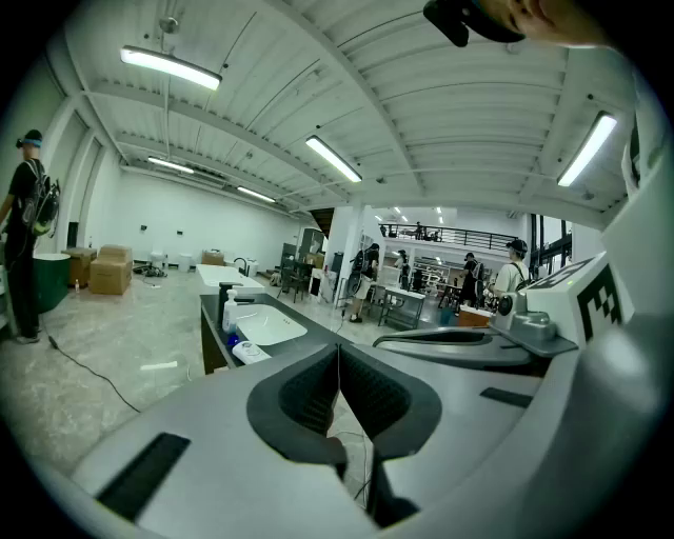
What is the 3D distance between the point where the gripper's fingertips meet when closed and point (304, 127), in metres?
2.85

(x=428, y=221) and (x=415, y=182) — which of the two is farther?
(x=428, y=221)

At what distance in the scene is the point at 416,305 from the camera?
2.88 meters

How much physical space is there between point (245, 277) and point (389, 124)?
2972mm

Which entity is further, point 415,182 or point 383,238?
point 383,238

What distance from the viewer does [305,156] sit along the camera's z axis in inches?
104.45

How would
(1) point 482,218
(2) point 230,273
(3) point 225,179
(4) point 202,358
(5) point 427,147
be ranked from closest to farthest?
(4) point 202,358 → (5) point 427,147 → (2) point 230,273 → (1) point 482,218 → (3) point 225,179

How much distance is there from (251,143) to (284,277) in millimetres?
3053

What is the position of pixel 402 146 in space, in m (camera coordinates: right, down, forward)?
(0.921, -1.712, 1.819)

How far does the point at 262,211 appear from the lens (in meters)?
4.94

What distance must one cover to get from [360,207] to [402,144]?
2026 millimetres

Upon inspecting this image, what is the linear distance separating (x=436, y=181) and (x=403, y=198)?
77.4cm

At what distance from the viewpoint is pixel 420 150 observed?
1.88m

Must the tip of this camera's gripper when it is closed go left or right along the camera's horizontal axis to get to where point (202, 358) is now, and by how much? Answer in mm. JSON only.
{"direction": "left", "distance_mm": 1311}

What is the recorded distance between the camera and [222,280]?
1860 mm

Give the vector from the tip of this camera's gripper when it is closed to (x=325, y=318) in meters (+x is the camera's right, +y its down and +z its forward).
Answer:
(-0.225, 0.921, 2.923)

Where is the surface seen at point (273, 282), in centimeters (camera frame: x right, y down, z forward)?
(-183.0, 40.0, 438.8)

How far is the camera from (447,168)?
5.990 ft

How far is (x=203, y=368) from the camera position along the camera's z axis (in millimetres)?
1035

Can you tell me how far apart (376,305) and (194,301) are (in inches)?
144.98

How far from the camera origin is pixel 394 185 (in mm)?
3030

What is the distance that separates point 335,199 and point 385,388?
4.65 m

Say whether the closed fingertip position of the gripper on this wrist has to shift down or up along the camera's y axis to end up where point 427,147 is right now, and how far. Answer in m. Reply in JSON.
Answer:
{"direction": "up", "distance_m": 1.805}

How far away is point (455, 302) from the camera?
356.1 centimetres

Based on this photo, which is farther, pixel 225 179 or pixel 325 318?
pixel 225 179

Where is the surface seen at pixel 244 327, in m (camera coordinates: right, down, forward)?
(-0.494, 0.318, 0.758)

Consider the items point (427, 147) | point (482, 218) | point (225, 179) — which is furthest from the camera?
point (225, 179)
